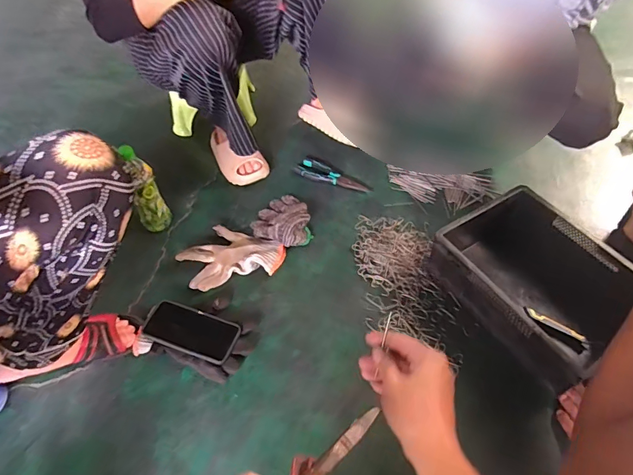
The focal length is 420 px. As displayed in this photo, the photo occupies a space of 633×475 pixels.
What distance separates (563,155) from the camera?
1.09 m

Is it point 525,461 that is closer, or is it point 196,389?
point 525,461

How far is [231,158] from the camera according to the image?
1038 mm

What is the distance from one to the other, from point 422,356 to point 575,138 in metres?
0.68

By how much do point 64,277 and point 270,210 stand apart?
49.4 centimetres

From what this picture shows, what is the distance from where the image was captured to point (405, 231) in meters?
0.94

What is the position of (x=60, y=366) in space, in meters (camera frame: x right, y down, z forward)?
(-0.446, 0.225, 0.736)

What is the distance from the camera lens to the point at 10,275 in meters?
0.55

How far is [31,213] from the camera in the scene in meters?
0.53

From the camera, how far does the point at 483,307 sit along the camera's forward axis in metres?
0.77

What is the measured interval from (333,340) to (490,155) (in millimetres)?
613

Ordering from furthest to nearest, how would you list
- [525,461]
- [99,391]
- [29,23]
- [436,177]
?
1. [29,23]
2. [436,177]
3. [99,391]
4. [525,461]

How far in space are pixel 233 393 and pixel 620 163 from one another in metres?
1.08

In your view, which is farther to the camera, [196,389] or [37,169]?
[196,389]

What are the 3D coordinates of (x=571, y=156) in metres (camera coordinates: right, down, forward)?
(0.660, -0.210, 1.091)

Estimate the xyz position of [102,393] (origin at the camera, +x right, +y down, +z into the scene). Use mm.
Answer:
(-371, 270, 733)

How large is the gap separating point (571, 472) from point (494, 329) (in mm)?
390

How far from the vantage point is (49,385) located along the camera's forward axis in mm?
758

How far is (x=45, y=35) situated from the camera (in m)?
1.57

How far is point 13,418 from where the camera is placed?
0.72m

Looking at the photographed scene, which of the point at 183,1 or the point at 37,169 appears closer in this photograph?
the point at 37,169

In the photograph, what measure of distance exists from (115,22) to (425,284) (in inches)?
31.84

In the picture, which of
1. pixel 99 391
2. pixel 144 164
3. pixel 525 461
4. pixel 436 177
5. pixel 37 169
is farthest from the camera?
pixel 436 177
